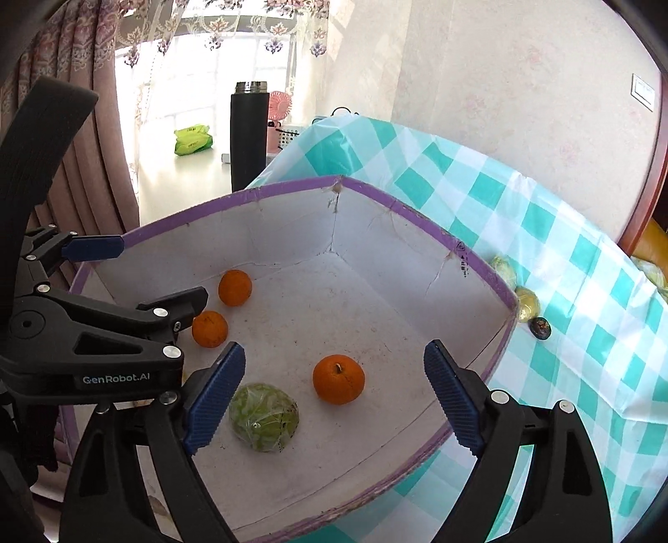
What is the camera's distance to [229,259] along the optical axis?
27.7 centimetres

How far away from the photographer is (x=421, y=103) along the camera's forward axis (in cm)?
69.4

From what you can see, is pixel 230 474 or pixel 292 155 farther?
pixel 292 155

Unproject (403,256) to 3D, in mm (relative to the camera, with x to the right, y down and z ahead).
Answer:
(73, -22, 272)

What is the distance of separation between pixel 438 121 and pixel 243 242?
2.815ft

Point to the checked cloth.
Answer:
(564, 267)

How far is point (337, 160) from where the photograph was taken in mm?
294

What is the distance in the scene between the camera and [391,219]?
0.269 m

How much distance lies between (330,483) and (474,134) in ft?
3.137

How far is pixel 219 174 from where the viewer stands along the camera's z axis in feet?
1.709

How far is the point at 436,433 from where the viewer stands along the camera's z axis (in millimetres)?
103

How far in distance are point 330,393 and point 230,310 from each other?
0.499 ft

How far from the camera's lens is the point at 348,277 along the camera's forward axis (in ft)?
1.087

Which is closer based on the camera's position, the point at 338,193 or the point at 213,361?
the point at 213,361

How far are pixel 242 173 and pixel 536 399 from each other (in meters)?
0.554

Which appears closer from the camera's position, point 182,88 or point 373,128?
point 373,128

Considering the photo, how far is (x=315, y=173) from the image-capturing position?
0.303m

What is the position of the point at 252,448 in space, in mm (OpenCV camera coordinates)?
(-67, 139, 167)
